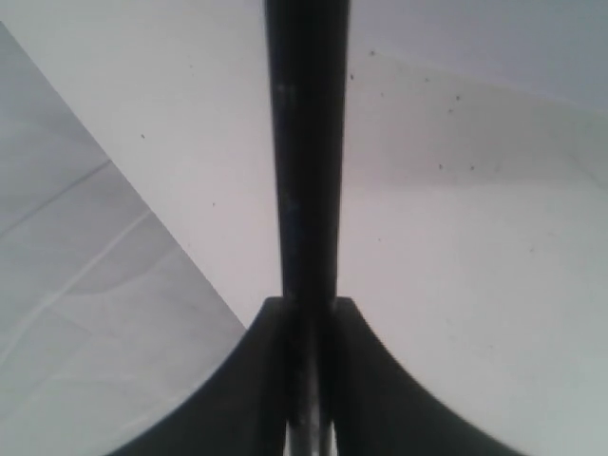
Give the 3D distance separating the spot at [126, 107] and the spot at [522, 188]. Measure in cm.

About 18.0 cm apart.

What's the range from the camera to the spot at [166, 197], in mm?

It's roughly 270 mm from the lens.

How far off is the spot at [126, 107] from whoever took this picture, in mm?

Estimated at 223 mm.

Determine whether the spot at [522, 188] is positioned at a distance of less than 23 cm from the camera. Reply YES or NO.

YES.

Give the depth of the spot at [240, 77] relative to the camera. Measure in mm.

The camera is 151 mm from the spot at [240, 77].

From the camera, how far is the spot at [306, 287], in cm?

9.3 cm from the camera.

